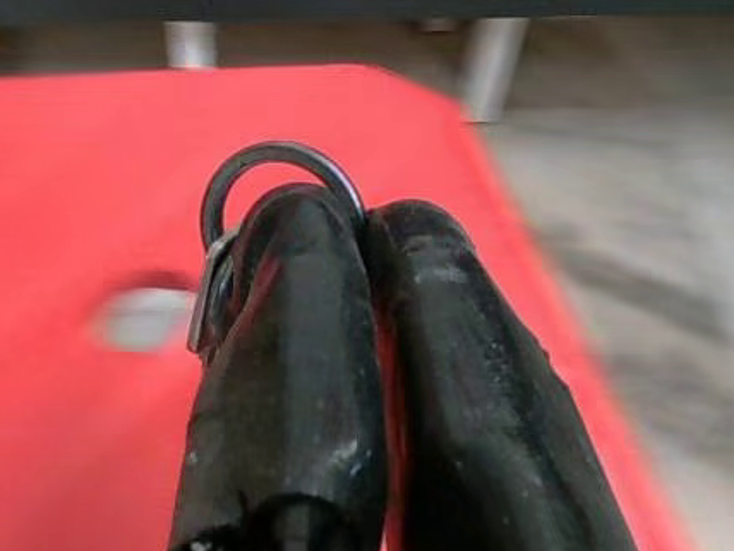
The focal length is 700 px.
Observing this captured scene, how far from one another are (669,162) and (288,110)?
81.7 cm

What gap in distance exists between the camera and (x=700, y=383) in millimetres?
750

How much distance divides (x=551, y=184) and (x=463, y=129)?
0.655 meters

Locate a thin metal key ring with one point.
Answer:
(270, 158)

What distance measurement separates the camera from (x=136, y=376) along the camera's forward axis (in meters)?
0.172

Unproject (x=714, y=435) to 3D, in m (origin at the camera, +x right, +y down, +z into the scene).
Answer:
(0.339, 0.155, 0.708)

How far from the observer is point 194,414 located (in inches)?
2.41

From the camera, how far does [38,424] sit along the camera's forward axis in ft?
0.527

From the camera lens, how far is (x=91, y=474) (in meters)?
0.155

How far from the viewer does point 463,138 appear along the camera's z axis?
265mm

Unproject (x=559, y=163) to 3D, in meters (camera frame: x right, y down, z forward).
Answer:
(0.251, -0.148, 0.916)

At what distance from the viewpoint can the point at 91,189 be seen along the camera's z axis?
0.218m

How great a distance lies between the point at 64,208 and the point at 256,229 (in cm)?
15.2

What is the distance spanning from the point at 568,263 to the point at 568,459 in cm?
78.8

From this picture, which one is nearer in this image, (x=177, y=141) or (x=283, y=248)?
(x=283, y=248)

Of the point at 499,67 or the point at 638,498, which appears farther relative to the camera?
the point at 499,67

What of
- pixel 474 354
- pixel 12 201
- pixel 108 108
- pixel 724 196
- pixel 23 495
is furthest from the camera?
pixel 724 196

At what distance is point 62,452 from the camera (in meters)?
0.157
